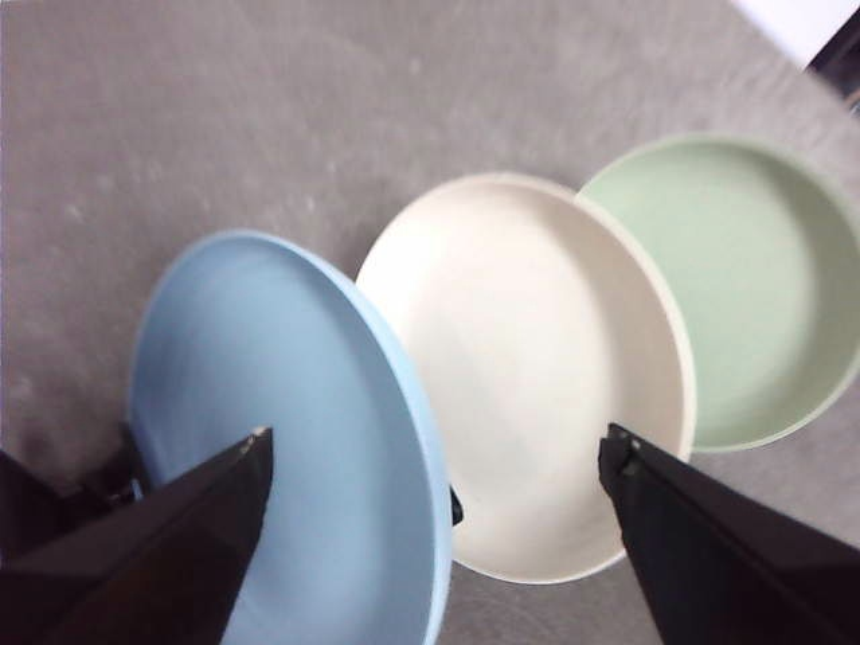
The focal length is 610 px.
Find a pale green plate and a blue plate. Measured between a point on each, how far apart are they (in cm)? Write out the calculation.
Pale green plate: pixel (750, 241), depth ~ 39.3 cm
Blue plate: pixel (258, 336), depth ~ 27.2 cm
Gap across the image ~ 28.6 cm
Depth gap = 39.3 - 27.2 = 12.1 cm
Straight-line distance = sqrt(gap across the image**2 + depth gap**2) = sqrt(28.6**2 + 12.1**2) = 31.1 cm
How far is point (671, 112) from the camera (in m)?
0.660
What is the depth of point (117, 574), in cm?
7.8
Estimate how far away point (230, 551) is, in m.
0.109
